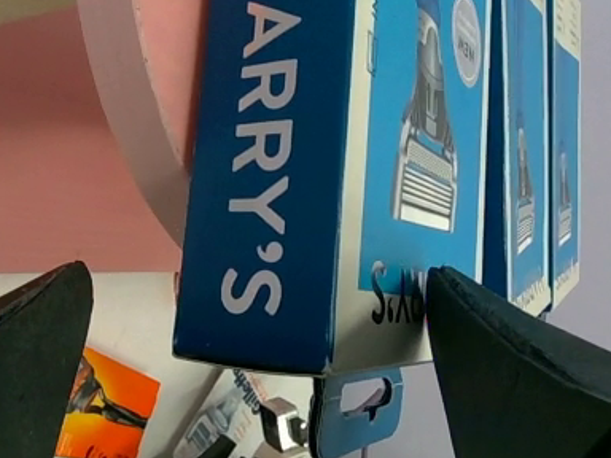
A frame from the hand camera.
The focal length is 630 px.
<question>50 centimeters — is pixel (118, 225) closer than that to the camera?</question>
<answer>yes</answer>
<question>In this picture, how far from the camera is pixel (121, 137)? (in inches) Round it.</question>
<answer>5</answer>
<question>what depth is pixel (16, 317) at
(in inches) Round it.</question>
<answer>4</answer>
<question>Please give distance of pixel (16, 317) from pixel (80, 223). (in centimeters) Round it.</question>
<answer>22</answer>
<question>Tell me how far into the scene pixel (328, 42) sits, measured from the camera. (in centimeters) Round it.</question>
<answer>12</answer>
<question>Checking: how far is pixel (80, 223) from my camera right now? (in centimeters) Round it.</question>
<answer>31</answer>
